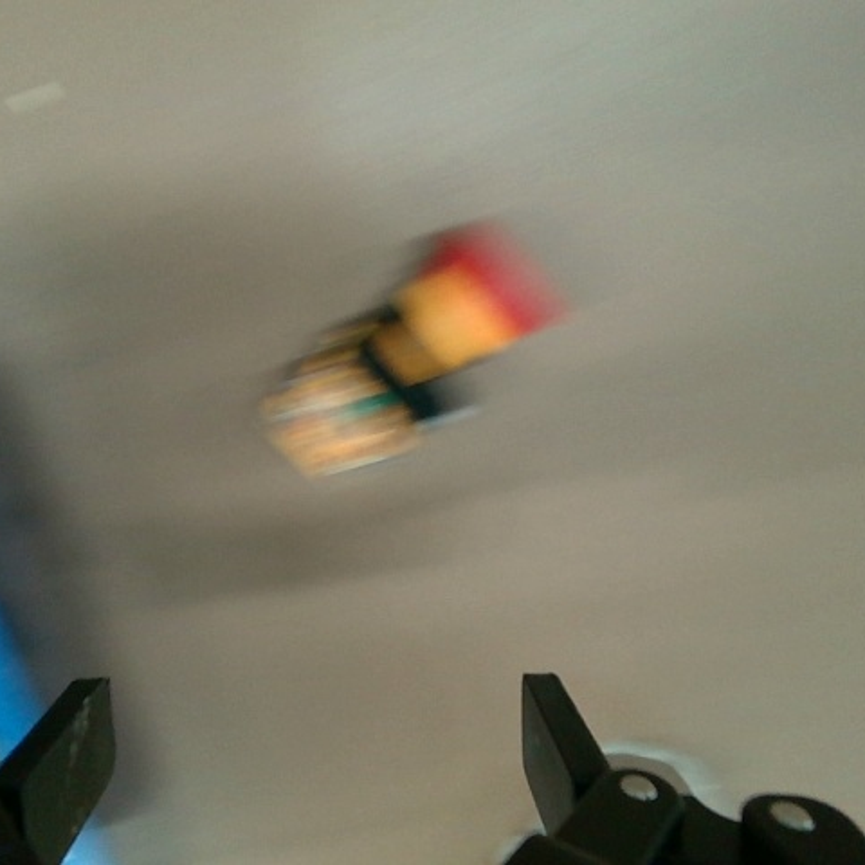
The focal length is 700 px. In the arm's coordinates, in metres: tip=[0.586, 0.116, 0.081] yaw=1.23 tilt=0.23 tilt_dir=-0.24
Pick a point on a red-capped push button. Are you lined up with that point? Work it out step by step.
Red-capped push button: pixel (400, 364)
Going straight down, the gripper lands at: (323, 522)
Gap right in the picture ≈ 0.024 m
Gap up in the picture ≈ 0.063 m
Picture right, in the arm's axes = (cos(yaw), sin(yaw)) = (cos(1.23), sin(1.23)) = (0.334, 0.942)
Picture up, in the arm's axes = (-sin(yaw), cos(yaw)) = (-0.942, 0.334)
Move = gap right × picture right + gap up × picture up = 0.024 × (0.334, 0.942) + 0.063 × (-0.942, 0.334) = (-0.051, 0.044) m
Goal = tip + move = (0.586, 0.116) + (-0.051, 0.044) = (0.535, 0.160) m
Distance to move = √((-0.051)² + 0.044²) = 0.067 m
Lined up (within 0.02 m)? 0.067 ≥ 0.02, so no
